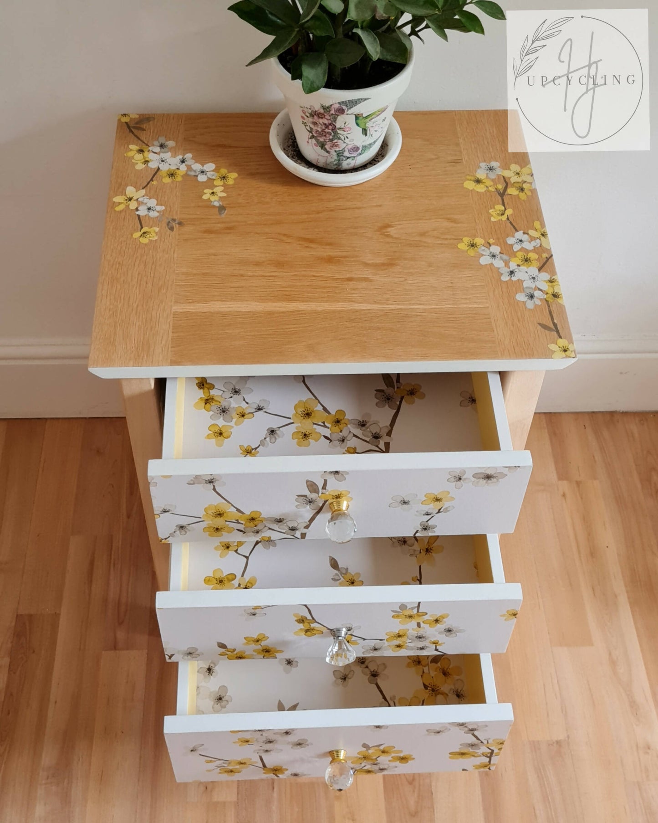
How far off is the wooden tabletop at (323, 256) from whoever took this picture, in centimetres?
126.6 cm from the camera.
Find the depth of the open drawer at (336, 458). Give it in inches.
It's roughly 45.9 in from the lens.
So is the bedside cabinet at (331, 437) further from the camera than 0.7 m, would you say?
yep
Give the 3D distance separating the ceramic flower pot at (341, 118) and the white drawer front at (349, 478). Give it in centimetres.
They're about 35.8 cm apart.
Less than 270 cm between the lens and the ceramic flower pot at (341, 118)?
yep
